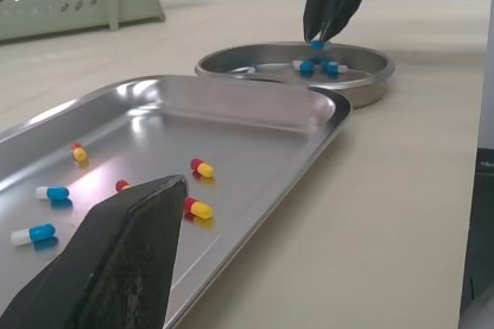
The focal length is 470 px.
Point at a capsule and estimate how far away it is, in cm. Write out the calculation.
Location: (42, 232)
Opposite edges: (11, 240), (55, 229)
Apparent size = sqrt((55 - 11)^2 + (240 - 229)^2) = 45 px
True size: about 2.2 cm
Distance from the camera = focal length * true size / apparent size = 470 * 2.2 / 45 = 23.0 cm
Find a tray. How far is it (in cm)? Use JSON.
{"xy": [361, 86], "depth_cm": 35.6}
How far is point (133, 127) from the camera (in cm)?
36.5
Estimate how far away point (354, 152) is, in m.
0.31
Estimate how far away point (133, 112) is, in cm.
38.6
